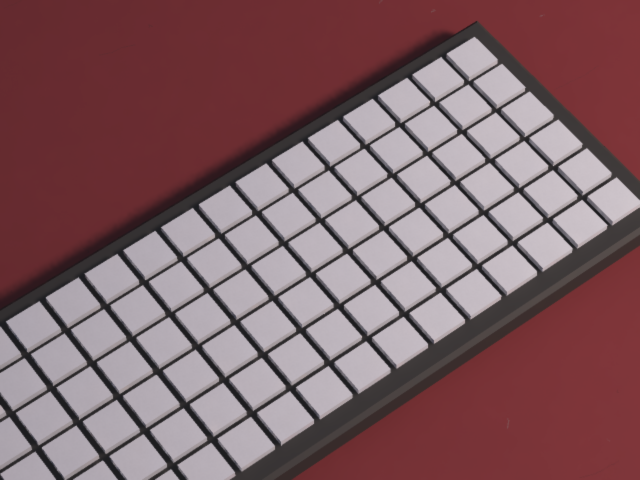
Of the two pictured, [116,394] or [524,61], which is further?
[524,61]

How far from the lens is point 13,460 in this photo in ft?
2.591

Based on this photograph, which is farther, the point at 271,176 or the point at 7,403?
the point at 271,176

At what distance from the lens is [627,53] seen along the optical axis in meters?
0.915

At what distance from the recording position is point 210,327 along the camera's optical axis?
819mm

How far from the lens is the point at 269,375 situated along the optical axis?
2.647 ft

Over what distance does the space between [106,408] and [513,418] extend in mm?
163

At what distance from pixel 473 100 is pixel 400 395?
14.6 cm

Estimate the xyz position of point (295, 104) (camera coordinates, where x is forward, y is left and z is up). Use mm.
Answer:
(901, 11, 60)

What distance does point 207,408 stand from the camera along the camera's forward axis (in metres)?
0.799

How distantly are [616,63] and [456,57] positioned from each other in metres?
0.076

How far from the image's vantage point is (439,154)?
865 millimetres

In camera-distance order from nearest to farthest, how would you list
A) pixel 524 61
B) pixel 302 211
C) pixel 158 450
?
pixel 158 450, pixel 302 211, pixel 524 61

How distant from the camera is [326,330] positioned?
81.8cm

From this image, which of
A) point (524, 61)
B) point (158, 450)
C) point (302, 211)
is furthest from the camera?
point (524, 61)

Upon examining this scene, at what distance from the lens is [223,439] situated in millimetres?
791

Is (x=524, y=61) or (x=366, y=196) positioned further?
(x=524, y=61)

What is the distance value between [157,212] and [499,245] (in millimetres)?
148

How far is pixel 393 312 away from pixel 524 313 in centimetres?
5.4

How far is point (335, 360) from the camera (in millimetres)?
814

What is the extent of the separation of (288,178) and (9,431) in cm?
16.1

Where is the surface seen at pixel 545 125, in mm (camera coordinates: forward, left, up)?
(876, -97, 49)

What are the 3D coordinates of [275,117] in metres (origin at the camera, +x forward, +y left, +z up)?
(0.897, 0.020, 0.054)
